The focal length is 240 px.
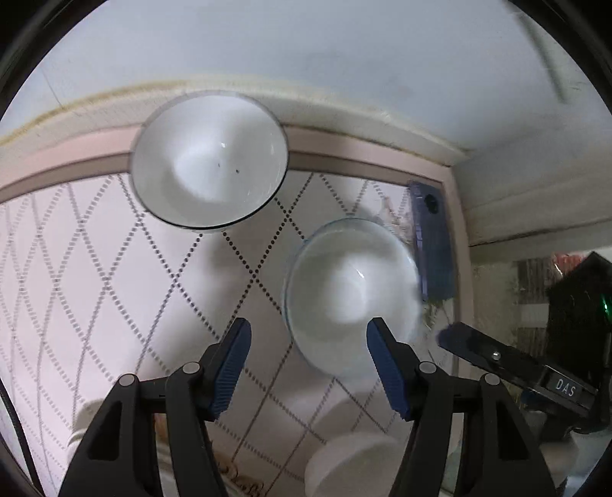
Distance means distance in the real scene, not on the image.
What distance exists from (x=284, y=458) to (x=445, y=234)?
0.353 meters

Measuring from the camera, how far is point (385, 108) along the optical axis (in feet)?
0.727

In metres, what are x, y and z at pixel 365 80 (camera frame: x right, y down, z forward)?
(0.057, -0.179, 0.179)

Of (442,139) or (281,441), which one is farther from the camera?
(442,139)

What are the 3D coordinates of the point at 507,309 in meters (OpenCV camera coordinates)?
(0.424, 0.105, 0.358)

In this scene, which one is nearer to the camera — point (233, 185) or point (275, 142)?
point (275, 142)

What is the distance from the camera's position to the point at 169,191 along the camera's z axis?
164 millimetres

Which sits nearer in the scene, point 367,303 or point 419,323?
point 367,303

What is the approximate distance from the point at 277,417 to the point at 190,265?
0.162 metres

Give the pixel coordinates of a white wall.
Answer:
(306,57)

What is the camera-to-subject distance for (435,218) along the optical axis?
0.957ft

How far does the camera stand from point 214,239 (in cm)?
19.0

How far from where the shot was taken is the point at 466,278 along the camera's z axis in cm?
31.8

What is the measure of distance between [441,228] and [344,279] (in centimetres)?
18.6

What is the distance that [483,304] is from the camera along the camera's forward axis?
0.411 meters

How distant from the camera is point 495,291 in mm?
378

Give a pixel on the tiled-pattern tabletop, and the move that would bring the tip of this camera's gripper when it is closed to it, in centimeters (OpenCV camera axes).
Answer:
[115, 275], offset (-16.6, -2.2, 2.1)

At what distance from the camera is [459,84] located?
0.159 meters

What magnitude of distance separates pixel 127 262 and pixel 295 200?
0.167 metres
